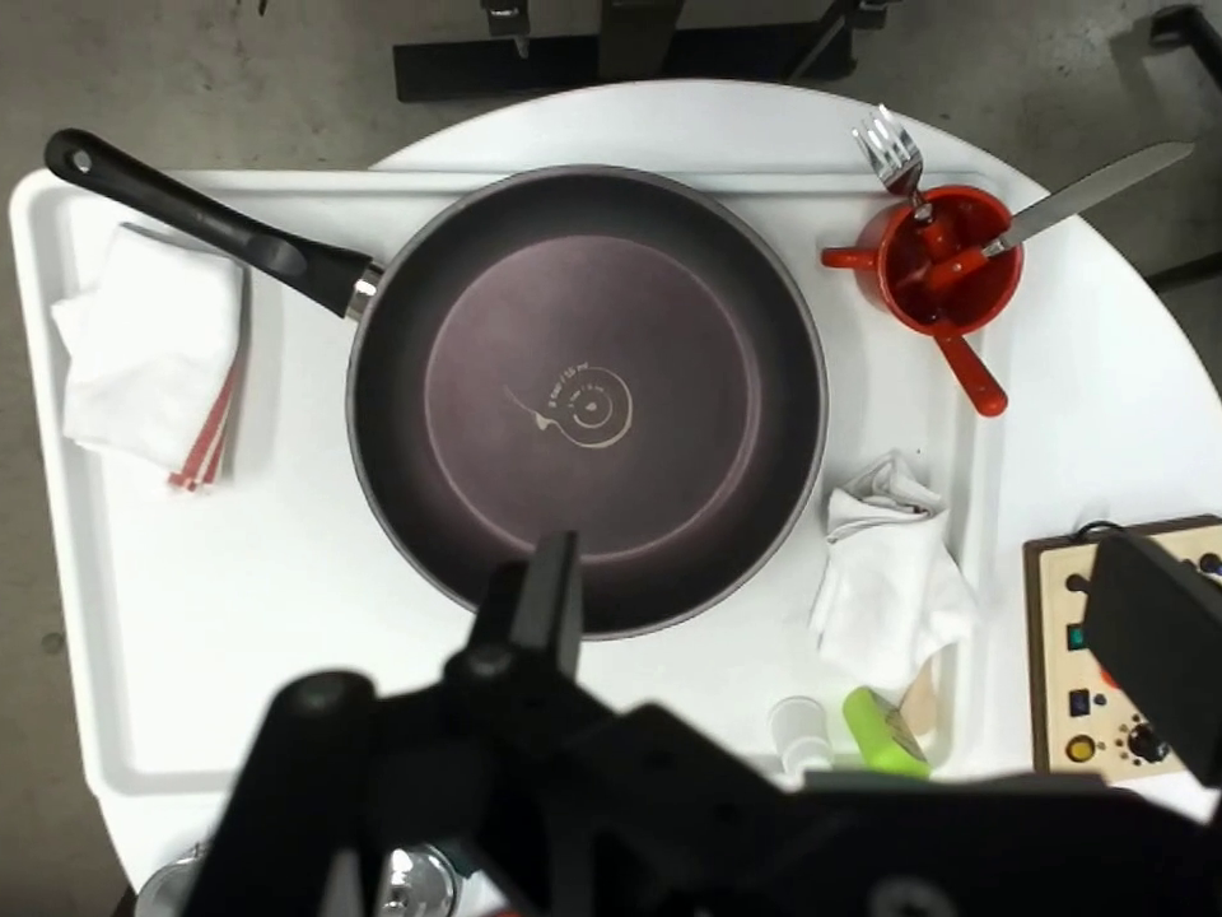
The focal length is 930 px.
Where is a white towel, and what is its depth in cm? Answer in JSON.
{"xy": [889, 592], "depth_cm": 64.4}
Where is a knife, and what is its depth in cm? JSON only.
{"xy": [1099, 191], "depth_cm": 53.6}
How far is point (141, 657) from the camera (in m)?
0.682
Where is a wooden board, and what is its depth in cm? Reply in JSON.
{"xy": [1055, 675], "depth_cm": 68.7}
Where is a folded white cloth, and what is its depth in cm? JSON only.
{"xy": [157, 350], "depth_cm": 58.2}
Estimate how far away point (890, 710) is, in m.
0.686
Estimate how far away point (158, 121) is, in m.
1.300
